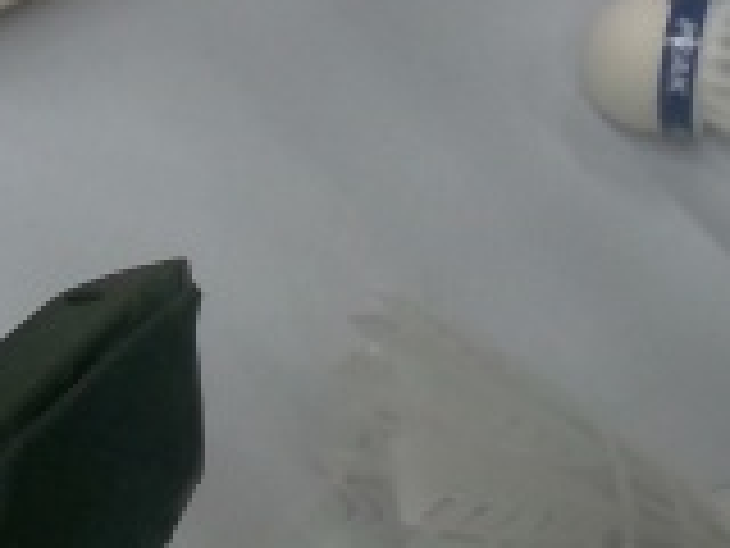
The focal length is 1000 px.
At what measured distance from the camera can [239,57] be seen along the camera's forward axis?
0.19 metres

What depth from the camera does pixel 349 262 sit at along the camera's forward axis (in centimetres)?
17.6

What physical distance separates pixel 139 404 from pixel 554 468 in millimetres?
55

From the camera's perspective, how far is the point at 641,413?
0.534 ft

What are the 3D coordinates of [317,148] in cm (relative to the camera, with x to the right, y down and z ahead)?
(-0.8, -2.3, 18.5)

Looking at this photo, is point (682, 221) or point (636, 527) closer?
point (636, 527)

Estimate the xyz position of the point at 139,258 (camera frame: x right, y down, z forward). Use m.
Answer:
(-0.038, -0.003, 0.178)

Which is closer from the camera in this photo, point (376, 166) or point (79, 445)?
point (79, 445)

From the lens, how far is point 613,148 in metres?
0.18

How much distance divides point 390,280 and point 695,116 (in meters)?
0.06

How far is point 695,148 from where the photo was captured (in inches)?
7.12

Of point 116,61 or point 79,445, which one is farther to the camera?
point 116,61

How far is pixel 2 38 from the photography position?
19.6 centimetres

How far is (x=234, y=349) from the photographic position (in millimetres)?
171

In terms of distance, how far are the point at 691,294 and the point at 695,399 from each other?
0.02 meters

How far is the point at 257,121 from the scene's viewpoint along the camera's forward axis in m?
0.19

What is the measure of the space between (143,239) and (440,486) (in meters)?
0.09

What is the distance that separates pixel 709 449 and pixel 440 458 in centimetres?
7.4

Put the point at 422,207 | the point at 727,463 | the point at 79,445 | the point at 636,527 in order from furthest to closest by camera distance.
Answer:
the point at 422,207
the point at 727,463
the point at 636,527
the point at 79,445

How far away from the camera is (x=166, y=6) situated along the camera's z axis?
0.649 feet

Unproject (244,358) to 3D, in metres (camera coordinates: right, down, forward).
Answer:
(-0.019, 0.014, 0.170)

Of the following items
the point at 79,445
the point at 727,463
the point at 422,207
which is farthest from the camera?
the point at 422,207
